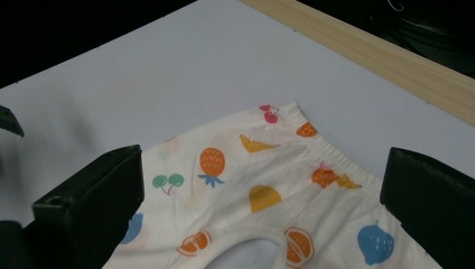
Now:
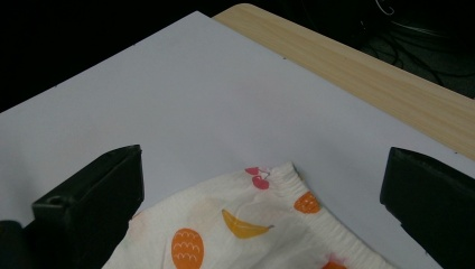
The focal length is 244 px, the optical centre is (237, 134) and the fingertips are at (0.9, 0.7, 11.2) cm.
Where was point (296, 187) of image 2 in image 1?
[298, 119]
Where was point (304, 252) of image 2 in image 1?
[302, 161]
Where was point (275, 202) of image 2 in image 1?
[281, 130]
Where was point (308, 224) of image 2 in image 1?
[306, 144]
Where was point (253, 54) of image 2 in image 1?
[267, 26]
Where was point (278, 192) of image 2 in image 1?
[284, 123]
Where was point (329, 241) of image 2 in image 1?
[322, 154]
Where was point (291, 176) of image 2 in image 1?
[295, 111]
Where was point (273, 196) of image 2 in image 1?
[280, 126]
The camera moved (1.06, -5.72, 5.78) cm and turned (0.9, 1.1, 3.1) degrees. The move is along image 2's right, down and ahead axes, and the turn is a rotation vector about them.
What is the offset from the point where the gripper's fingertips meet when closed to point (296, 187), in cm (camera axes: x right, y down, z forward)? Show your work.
Same point in image 1: (298, 119)
Lens distortion: small
Without the rotation = (298, 119) rotated by (-0.9, -1.1, -3.1) degrees = (292, 120)
Disparity in y = 120 - 187 = -67 px
Pixels from centre = 120 - 134 = -14 px
Depth = (focal length × move down - pixels from centre × move ahead) / disparity = (244 × (-5.72) - (-14) × 5.78) / (-67) = (-1395.68 - (-80.92)) / (-67) = -1314.76 / (-67) = 19.6 cm
Right of the camera = (x - centre x) × depth / focal length = (296 - 237) × 19.6 / 244 = 4.7 cm
Down from the camera = (y - centre y) × depth / focal length = (187 - 134) × 19.6 / 244 = 4.3 cm
Offset = (right, down, depth) - fingertips = (4.7, 4.3, 19.6) - (0.9, 0.7, 11.2) = (3.8, 3.6, 8.4) cm
Would closing now pinch that exact spot? no
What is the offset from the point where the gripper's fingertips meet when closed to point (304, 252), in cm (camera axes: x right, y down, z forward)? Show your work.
Same point in image 1: (302, 161)
Lens distortion: small
Without the rotation = (302, 161) rotated by (-0.9, -1.1, -3.1) degrees = (299, 161)
Disparity in y = 161 - 252 = -91 px
Pixels from centre = 161 - 134 = 27 px
Depth = (focal length × move down - pixels from centre × move ahead) / disparity = (244 × (-5.72) - 27 × 5.78) / (-91) = (-1395.68 - 156.06) / (-91) = -1551.74 / (-91) = 17.1 cm
Right of the camera = (x - centre x) × depth / focal length = (304 - 237) × 17.1 / 244 = 4.7 cm
Down from the camera = (y - centre y) × depth / focal length = (252 - 134) × 17.1 / 244 = 8.3 cm
Offset = (right, down, depth) - fingertips = (4.7, 8.3, 17.1) - (0.9, 0.7, 11.2) = (3.8, 7.6, 5.9) cm
Would closing now pinch that exact spot? no
